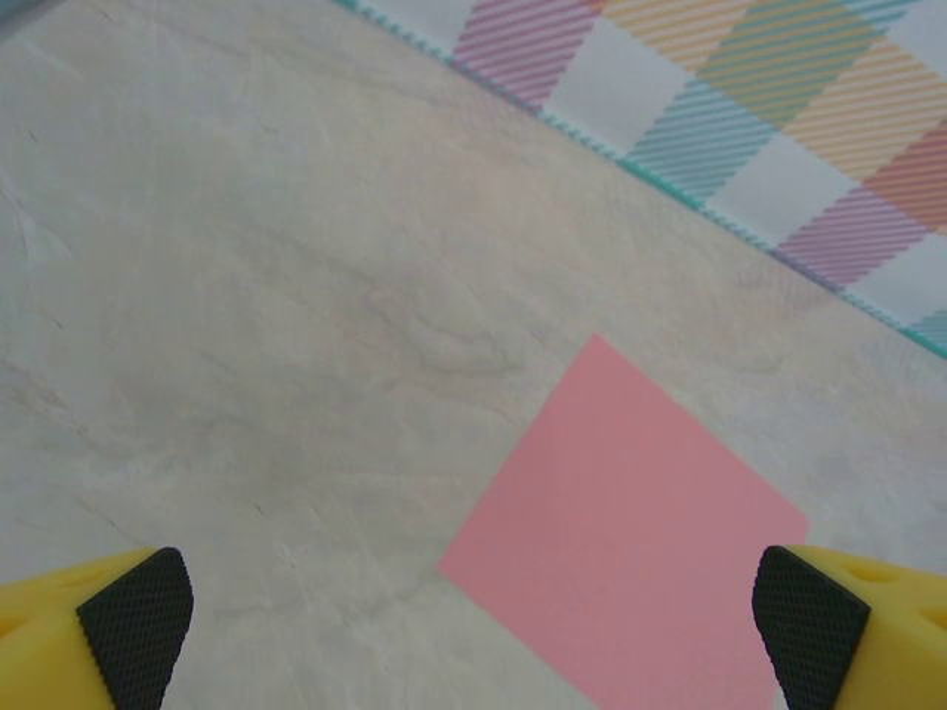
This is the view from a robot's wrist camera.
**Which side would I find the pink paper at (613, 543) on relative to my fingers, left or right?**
right

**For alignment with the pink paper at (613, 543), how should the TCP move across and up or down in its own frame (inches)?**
right: 3.1, down: 6.0

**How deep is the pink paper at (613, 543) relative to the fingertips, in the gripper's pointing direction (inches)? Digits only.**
6.6

